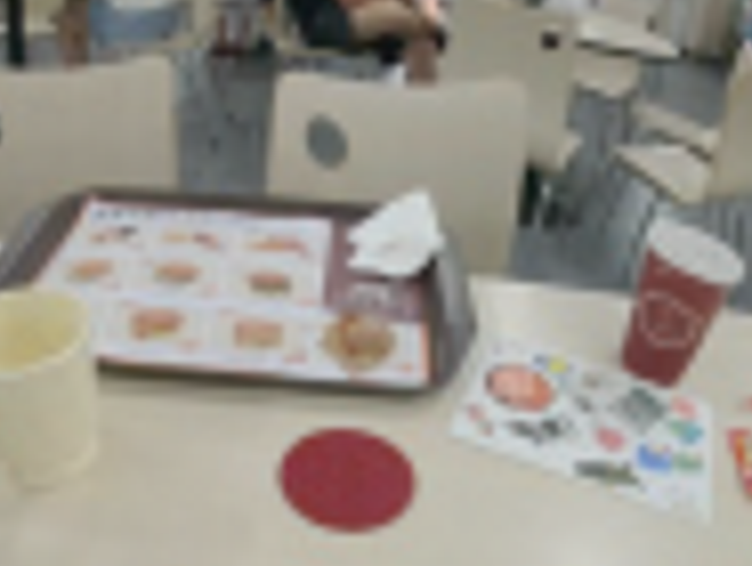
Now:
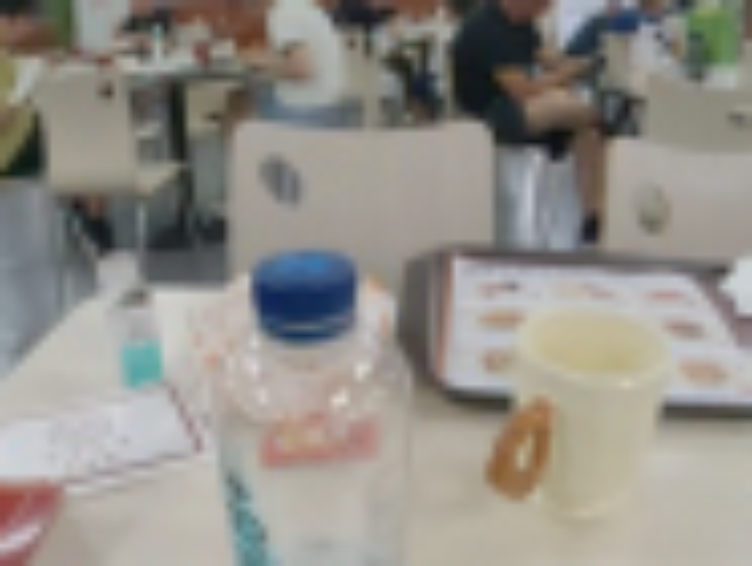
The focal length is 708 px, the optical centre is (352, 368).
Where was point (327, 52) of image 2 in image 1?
out of view
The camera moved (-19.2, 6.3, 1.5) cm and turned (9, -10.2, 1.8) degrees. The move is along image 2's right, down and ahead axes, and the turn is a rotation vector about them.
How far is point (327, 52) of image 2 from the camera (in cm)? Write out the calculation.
Match in image 1: out of view, so can't triangulate
Depth ≈ 257.1 cm
